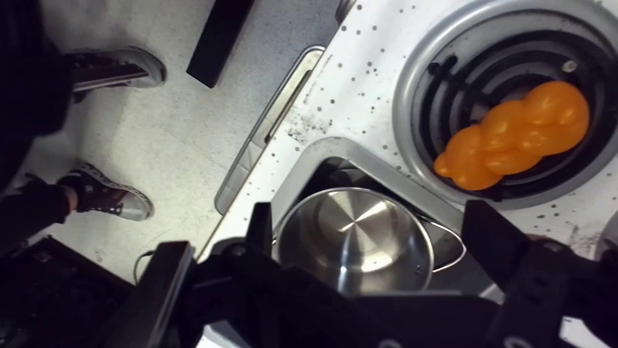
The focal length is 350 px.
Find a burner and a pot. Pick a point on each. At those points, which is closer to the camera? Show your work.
Burner: at (444, 108), depth ≈ 21.9 cm
Pot: at (347, 237), depth ≈ 30.4 cm
Depths: 21.9 < 30.4
Closer to the camera: burner
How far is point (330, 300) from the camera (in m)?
0.084
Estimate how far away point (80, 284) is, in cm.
107.9
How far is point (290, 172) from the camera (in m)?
0.266
